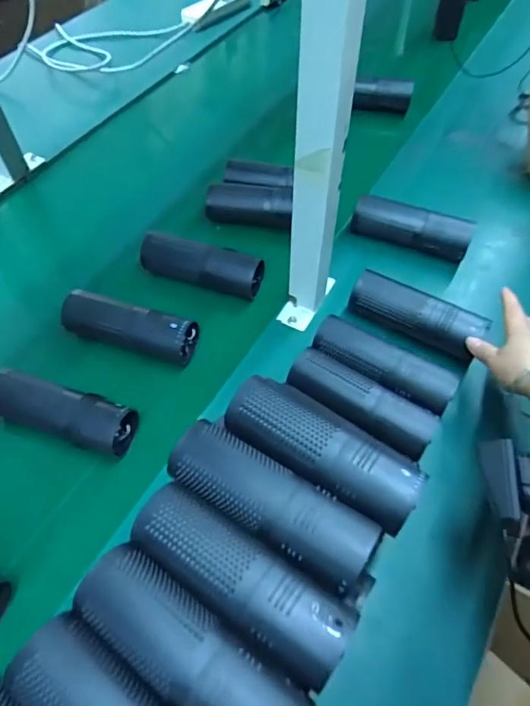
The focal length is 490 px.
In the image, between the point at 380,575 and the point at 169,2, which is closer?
the point at 380,575

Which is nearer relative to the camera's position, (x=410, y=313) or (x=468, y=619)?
(x=468, y=619)

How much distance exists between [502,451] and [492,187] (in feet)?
1.96

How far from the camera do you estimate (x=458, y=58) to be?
103.5cm

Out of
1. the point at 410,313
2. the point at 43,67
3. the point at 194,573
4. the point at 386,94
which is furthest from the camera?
the point at 43,67

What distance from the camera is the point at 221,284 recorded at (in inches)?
25.23

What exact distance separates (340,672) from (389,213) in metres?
0.55

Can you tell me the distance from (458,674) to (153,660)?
270mm

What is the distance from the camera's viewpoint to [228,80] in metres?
1.05

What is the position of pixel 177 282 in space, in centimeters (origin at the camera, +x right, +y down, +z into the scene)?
(-12.4, -10.0, 69.6)

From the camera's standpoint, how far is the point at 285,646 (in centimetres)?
30.5

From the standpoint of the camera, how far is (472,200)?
81.9cm

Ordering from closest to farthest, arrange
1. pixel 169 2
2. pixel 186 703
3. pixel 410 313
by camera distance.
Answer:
pixel 186 703 → pixel 410 313 → pixel 169 2

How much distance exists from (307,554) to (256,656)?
0.07 meters

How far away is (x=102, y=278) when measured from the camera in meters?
0.68

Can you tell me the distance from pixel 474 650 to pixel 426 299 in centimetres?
35.7

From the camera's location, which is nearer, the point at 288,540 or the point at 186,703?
the point at 186,703

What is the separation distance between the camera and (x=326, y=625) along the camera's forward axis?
307 millimetres

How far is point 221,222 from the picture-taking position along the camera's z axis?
2.449ft

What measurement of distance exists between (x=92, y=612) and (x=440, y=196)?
77.5 centimetres

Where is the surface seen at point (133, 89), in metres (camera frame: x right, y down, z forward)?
(-0.271, -0.542, 1.011)

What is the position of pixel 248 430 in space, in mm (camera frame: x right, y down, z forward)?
(-13, 63, 398)

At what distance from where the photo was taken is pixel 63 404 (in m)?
0.52
